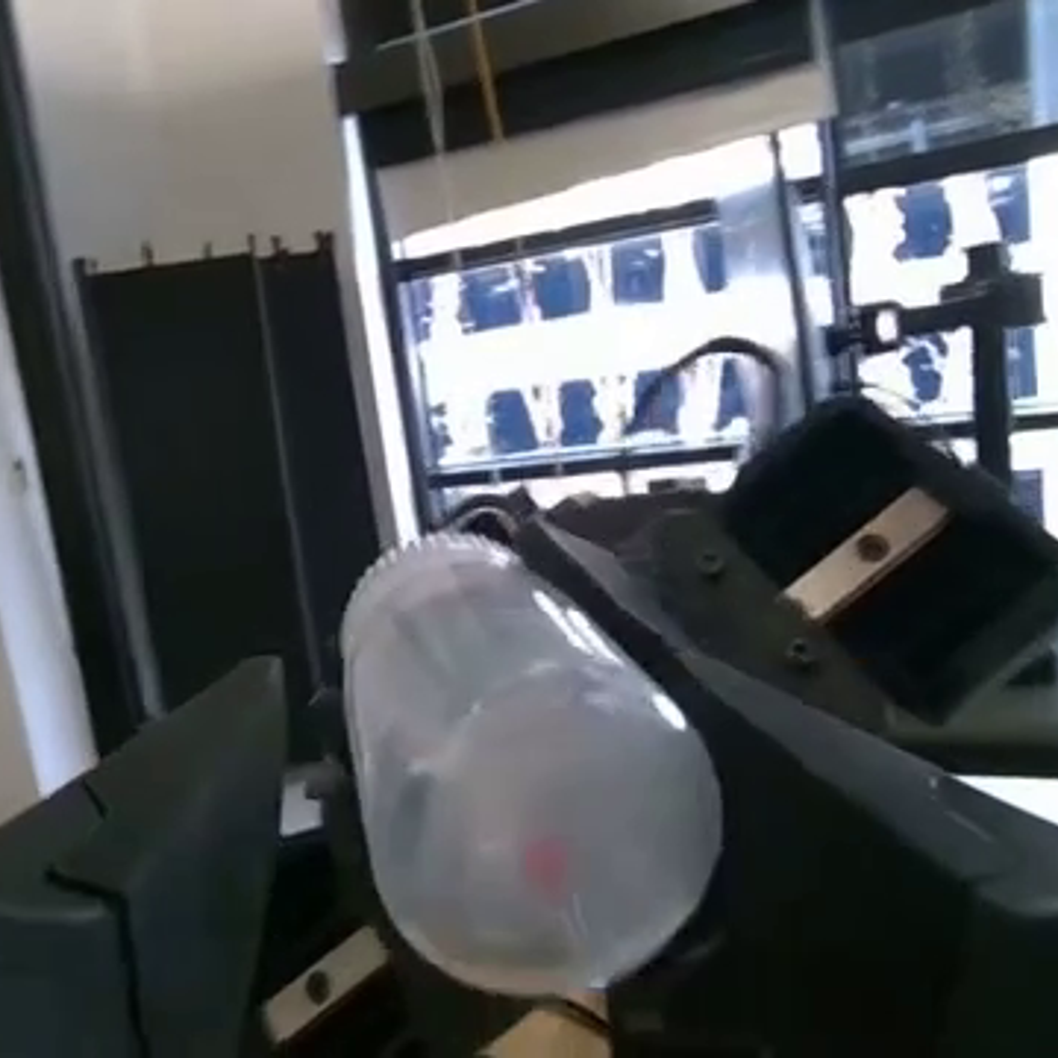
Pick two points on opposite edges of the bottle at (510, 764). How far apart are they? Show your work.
Physical span ~ 3.3 cm
Opposite edges: (380, 895), (621, 654)
Span in the image = sqrt((621 - 380)**2 + (895 - 654)**2) = 341 px
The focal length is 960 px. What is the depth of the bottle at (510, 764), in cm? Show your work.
Depth = focal length * physical span / span in the image = 960 * 3.3 / 341 = 9.3 cm
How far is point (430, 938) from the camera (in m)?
0.091
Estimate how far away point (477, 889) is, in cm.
8.8
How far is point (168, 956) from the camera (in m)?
0.065
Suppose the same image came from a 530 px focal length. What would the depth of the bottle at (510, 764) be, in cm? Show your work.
Depth = focal length * physical span / span in the image = 530 * 3.3 / 341 = 5.1 cm
